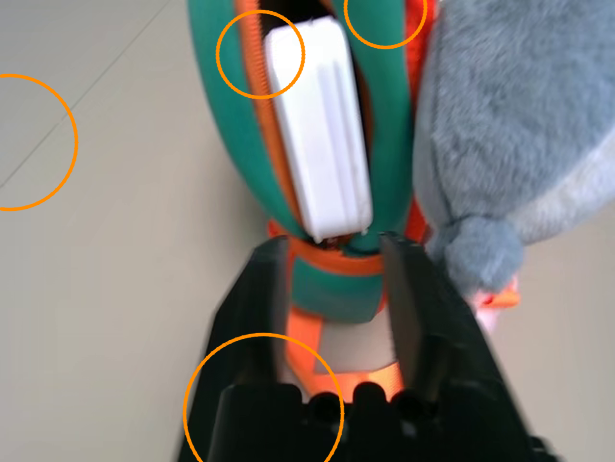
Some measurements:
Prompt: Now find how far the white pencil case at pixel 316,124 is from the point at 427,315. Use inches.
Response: approx. 3.4 inches

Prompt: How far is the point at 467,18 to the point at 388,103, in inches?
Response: approx. 1.4 inches

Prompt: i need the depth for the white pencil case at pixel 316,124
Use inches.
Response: approx. 5.6 inches

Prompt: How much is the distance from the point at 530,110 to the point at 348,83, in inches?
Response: approx. 2.3 inches

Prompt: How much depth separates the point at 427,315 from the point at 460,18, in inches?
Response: approx. 1.5 inches

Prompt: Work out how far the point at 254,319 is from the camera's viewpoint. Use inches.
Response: approx. 3.3 inches

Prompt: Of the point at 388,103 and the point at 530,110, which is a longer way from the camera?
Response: the point at 388,103

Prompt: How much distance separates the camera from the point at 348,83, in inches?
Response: approx. 5.3 inches

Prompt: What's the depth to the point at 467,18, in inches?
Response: approx. 4.7 inches

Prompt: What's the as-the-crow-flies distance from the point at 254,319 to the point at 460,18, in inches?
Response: approx. 4.4 inches

